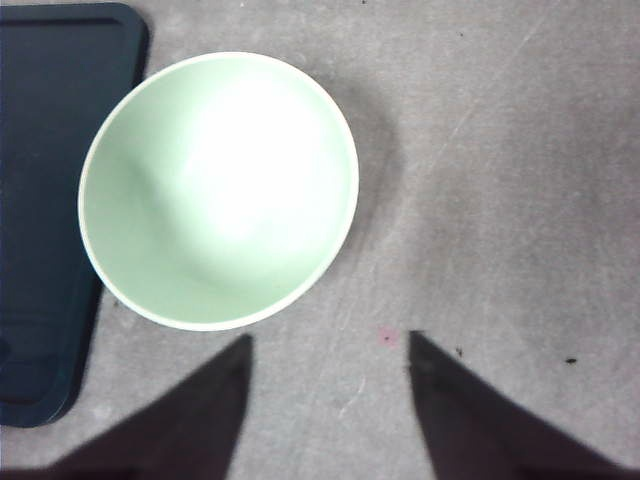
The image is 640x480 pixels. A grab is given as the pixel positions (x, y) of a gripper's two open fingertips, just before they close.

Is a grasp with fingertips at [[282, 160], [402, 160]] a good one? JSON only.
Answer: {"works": true}

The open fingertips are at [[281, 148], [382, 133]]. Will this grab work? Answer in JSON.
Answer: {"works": true}

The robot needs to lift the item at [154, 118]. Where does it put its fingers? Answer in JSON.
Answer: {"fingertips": [[135, 317], [186, 257]]}

